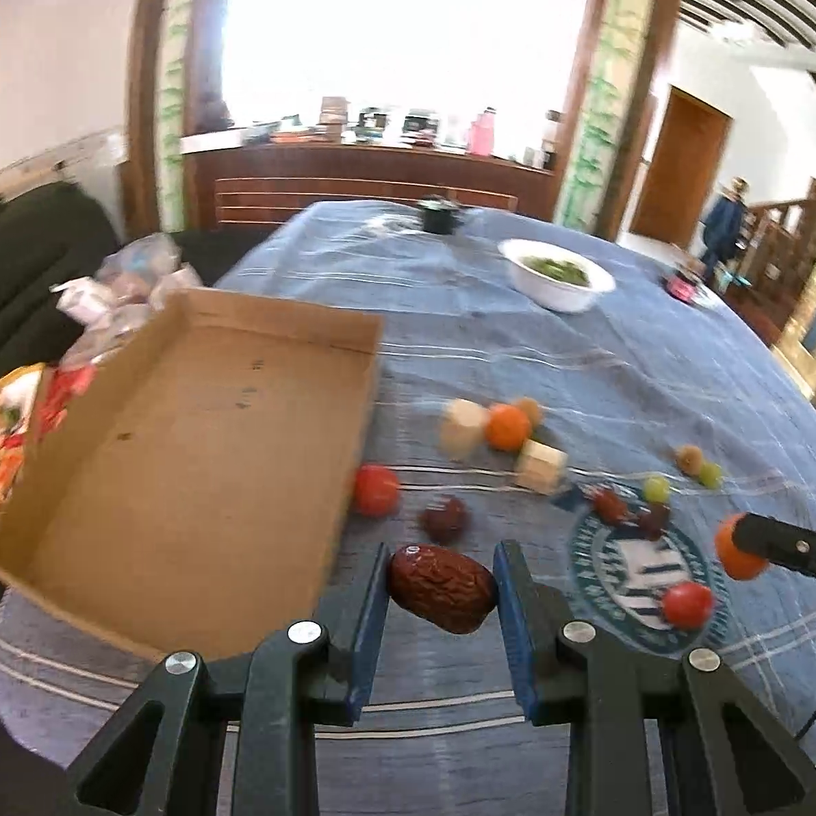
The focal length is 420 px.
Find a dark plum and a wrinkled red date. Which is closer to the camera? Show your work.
Dark plum: at (444, 517), depth ≈ 24.3 cm
Wrinkled red date: at (441, 587), depth ≈ 10.8 cm
Depths: 10.8 < 24.3
Closer to the camera: wrinkled red date
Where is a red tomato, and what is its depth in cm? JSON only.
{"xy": [689, 604], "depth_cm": 21.5}
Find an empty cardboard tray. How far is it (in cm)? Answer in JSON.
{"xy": [173, 460], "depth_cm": 24.8}
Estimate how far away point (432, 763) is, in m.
0.15
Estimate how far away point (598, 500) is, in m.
0.28
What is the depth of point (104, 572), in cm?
18.1
